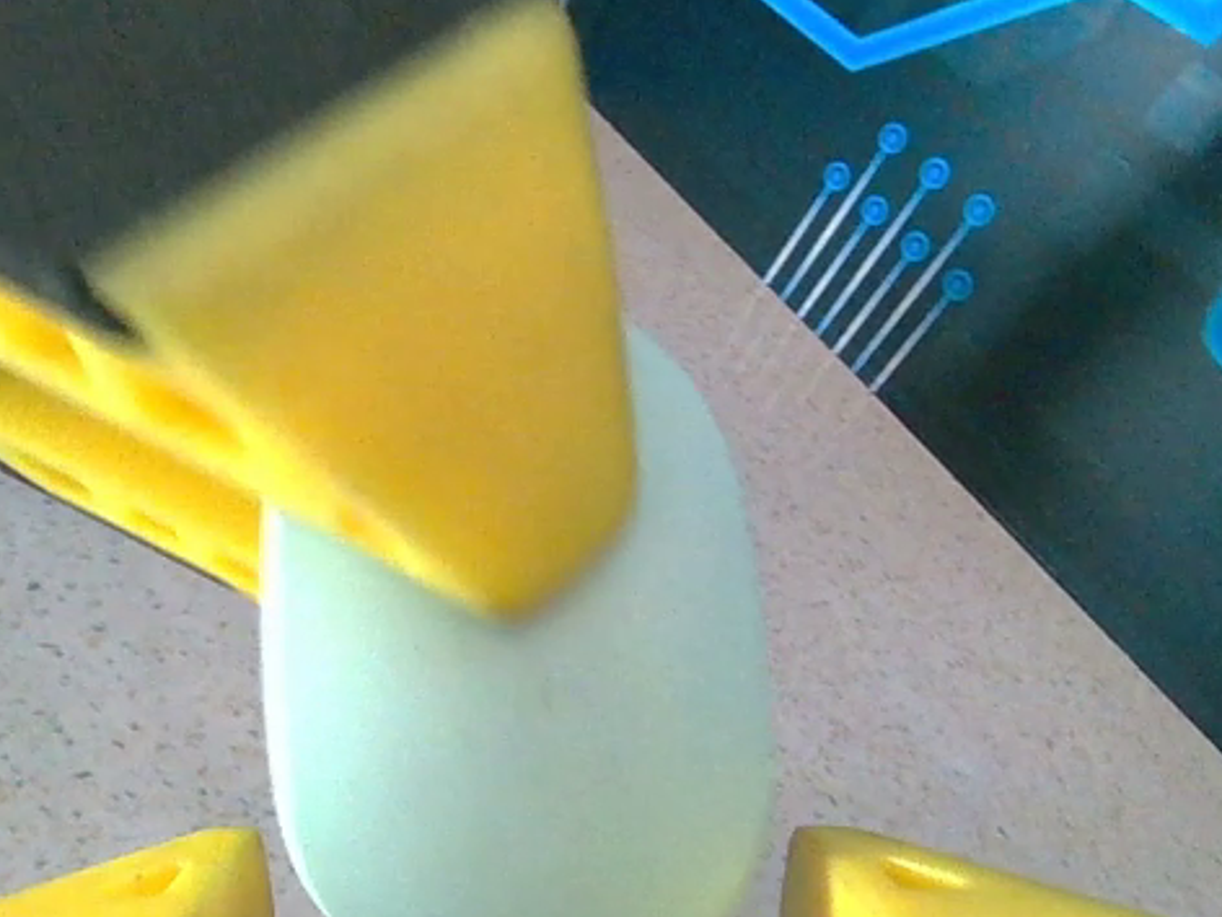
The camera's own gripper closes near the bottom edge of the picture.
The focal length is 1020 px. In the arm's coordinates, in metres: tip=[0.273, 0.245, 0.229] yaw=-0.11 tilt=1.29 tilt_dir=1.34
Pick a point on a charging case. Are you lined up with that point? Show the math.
Charging case: pixel (508, 651)
Where the gripper would land, going straight down: (526, 881)
Gap right in the picture ≈ -0.012 m
Gap up in the picture ≈ 0.003 m
Picture right, in the arm's axes = (cos(yaw), sin(yaw)) = (cos(-0.11), sin(-0.11)) = (0.994, -0.110)
Picture up, in the arm's axes = (-sin(yaw), cos(yaw)) = (0.110, 0.994)
Move = gap right × picture right + gap up × picture up = -0.012 × (0.994, -0.110) + 0.003 × (0.110, 0.994) = (-0.012, 0.004) m
New position = tip + move = (0.273, 0.245) + (-0.012, 0.004) = (0.261, 0.249) m
Length of the move = √((-0.012)² + 0.004²) = 0.013 m
Lined up (within 0.02 m)? 0.013 < 0.02, so yes
